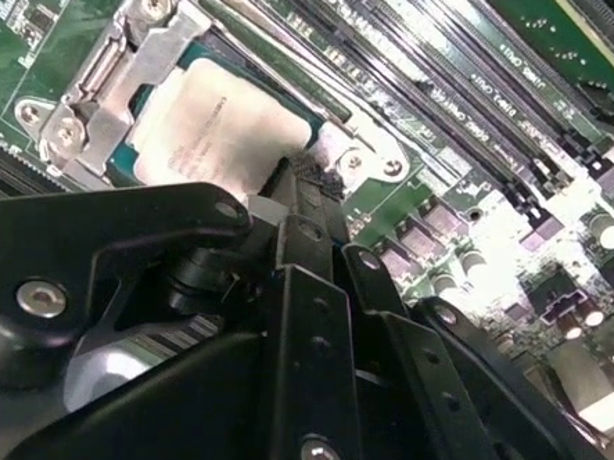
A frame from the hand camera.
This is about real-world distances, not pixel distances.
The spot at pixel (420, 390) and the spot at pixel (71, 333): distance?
5.1 centimeters
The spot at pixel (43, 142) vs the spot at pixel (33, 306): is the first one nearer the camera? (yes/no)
no
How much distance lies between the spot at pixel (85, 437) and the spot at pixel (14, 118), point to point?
13.2 centimeters
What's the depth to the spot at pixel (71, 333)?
6.7 centimeters
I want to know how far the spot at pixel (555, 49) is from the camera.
13.8 centimeters
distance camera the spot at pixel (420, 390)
8.5 centimeters
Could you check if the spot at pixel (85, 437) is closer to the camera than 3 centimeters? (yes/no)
no
